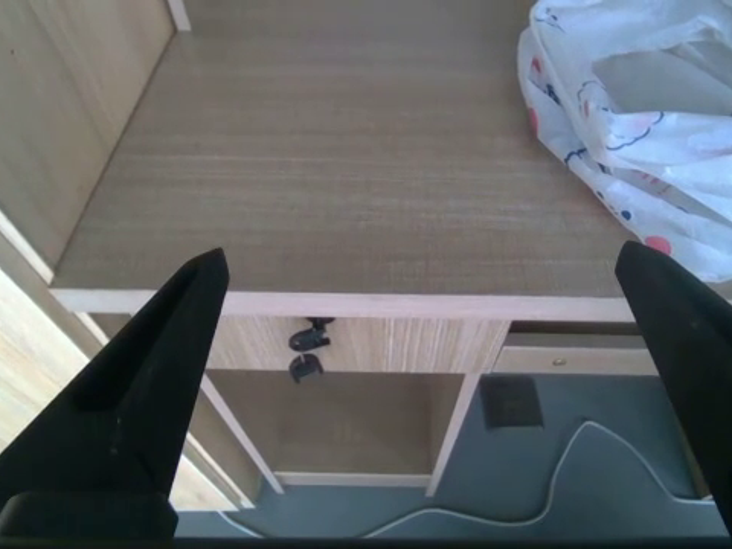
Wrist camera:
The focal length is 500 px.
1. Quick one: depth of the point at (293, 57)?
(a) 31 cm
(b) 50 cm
b
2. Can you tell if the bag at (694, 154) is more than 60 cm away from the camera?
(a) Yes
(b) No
b
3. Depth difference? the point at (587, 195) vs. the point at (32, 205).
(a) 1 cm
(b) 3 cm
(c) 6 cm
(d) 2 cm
c
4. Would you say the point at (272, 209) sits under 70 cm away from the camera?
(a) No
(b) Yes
b
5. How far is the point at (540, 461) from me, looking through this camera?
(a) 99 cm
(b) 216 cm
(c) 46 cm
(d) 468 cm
a
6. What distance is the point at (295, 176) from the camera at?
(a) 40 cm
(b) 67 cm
a
